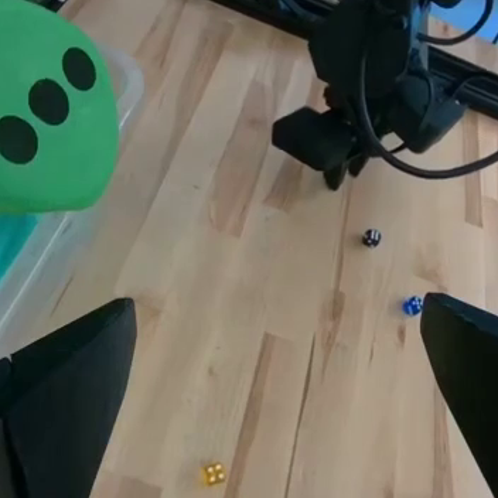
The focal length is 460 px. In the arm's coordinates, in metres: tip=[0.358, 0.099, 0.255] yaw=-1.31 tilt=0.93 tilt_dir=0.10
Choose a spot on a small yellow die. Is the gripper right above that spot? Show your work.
Small yellow die: pixel (212, 471)
Spot straight below the gripper: (183, 460)
Gap right in the picture ~ 0.021 m
Gap up in the picture ~ -0.007 m
Picture right, in the arm's axes = (cos(yaw), sin(yaw)) = (cos(-1.31), sin(-1.31)) = (0.258, -0.966)
Picture up, in the arm's axes = (-sin(yaw), cos(yaw)) = (0.966, 0.258)
Move = gap right * picture right + gap up * picture up = 0.021 * (0.258, -0.966) + (-0.007) * (0.966, 0.258) = (-0.001, -0.022) m
New position = tip + move = (0.358, 0.099) + (-0.001, -0.022) = (0.357, 0.077) m
Length of the move = sqrt((-0.001)**2 + (-0.022)**2) = 0.022 m
Lined up (within 0.02 m)? 0.022 >= 0.02, so no
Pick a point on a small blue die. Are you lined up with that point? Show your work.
Small blue die: pixel (410, 309)
Spot straight below the gripper: (183, 460)
Gap right in the picture ~ 0.208 m
Gap up in the picture ~ 0.138 m
Picture right, in the arm's axes = (cos(yaw), sin(yaw)) = (cos(-1.31), sin(-1.31)) = (0.258, -0.966)
Picture up, in the arm's axes = (-sin(yaw), cos(yaw)) = (0.966, 0.258)
Move = gap right * picture right + gap up * picture up = 0.208 * (0.258, -0.966) + 0.138 * (0.966, 0.258) = (0.187, -0.165) m
New position = tip + move = (0.358, 0.099) + (0.187, -0.165) = (0.545, -0.066) m
Length of the move = sqrt(0.187**2 + (-0.165)**2) = 0.249 m
Lined up (within 0.02 m)? 0.249 >= 0.02, so no
